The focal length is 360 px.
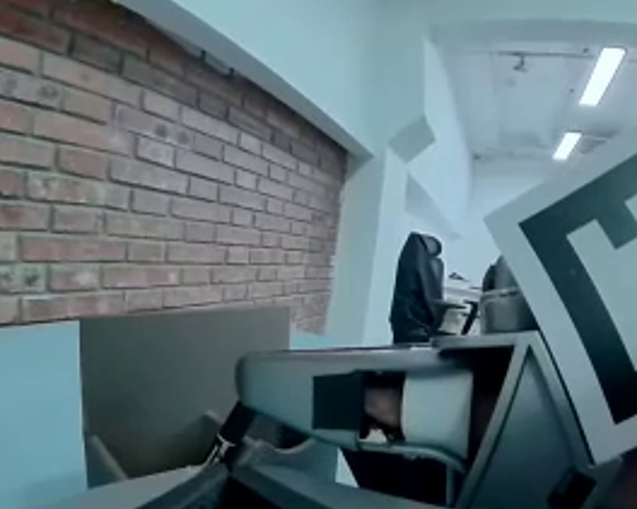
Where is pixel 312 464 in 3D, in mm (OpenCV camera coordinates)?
(1, 128, 204)

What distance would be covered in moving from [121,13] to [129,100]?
0.633 ft

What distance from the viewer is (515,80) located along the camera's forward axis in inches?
145.81

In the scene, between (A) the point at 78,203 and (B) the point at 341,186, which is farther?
(B) the point at 341,186

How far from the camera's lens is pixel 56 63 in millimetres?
523

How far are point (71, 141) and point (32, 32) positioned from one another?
0.707 feet

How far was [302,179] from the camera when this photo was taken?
1.418m

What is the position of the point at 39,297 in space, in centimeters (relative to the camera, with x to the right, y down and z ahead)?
(-50.5, 7.1, 53.5)

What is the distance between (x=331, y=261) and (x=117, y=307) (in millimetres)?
1186

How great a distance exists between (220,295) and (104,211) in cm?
46.2

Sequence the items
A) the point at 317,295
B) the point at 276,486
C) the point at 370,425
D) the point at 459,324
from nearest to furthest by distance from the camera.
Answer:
the point at 276,486 → the point at 370,425 → the point at 317,295 → the point at 459,324

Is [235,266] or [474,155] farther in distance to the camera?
[474,155]

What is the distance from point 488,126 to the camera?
4857 mm

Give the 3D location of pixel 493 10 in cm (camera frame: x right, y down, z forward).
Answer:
(86.4, -113.2, 158.0)

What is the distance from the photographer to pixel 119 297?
2.320 feet

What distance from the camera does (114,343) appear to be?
0.149 m

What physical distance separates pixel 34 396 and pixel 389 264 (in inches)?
70.06

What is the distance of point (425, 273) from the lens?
2516 millimetres

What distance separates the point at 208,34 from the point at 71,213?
1.657 ft

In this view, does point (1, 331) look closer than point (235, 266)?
Yes

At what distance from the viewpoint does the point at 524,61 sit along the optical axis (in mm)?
3318

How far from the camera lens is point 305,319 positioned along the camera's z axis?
1596mm

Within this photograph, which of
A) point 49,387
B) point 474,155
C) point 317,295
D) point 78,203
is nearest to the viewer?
point 49,387
